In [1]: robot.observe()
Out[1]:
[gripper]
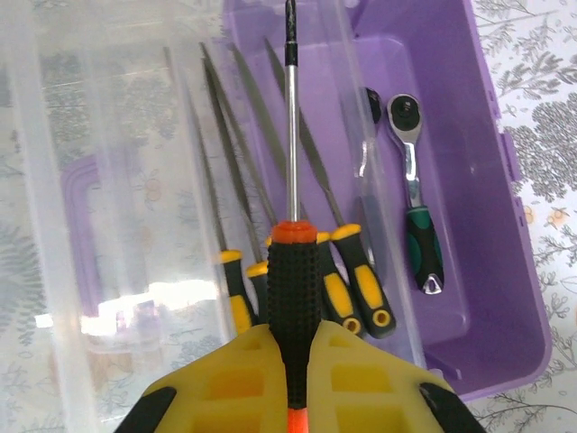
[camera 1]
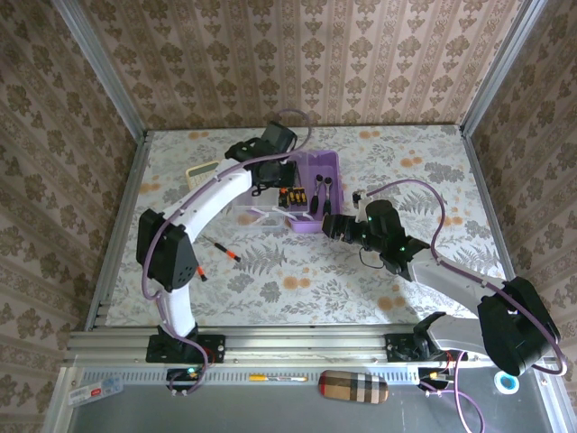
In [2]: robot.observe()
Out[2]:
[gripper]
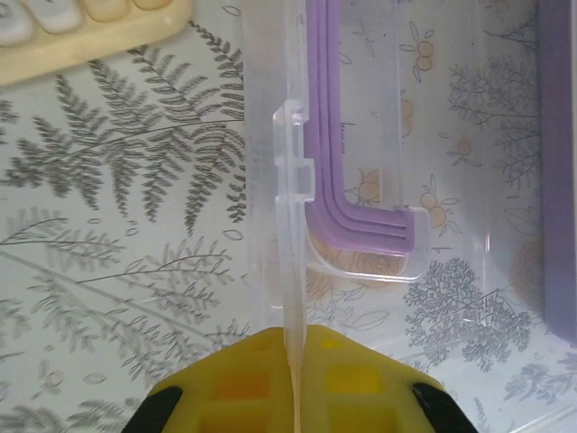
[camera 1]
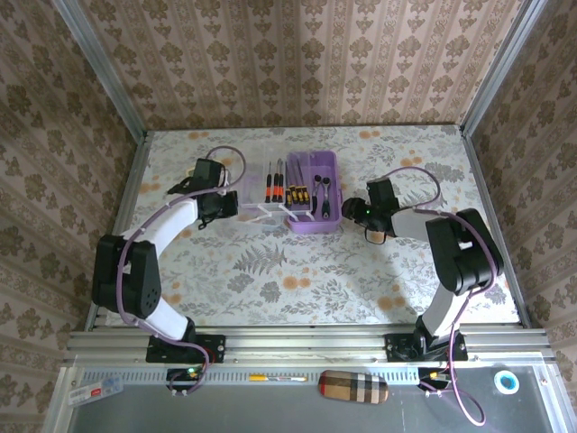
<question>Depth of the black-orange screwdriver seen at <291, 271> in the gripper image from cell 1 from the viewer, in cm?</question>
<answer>around 8.5 cm</answer>
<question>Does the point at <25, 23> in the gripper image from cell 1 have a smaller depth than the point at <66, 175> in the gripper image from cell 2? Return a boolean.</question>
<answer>false</answer>
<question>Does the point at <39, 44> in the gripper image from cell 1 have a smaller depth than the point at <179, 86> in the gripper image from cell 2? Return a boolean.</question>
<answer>false</answer>
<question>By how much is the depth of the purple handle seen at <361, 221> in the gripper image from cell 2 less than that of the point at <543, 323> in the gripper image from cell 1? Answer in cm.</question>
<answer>3.6 cm</answer>
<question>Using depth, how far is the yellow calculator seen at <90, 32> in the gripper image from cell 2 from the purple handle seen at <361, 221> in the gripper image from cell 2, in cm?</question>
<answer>around 14.1 cm</answer>
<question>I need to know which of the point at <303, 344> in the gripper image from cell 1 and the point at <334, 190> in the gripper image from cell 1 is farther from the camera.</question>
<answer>the point at <334, 190> in the gripper image from cell 1</answer>
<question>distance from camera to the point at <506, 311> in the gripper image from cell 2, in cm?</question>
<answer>around 20.1 cm</answer>
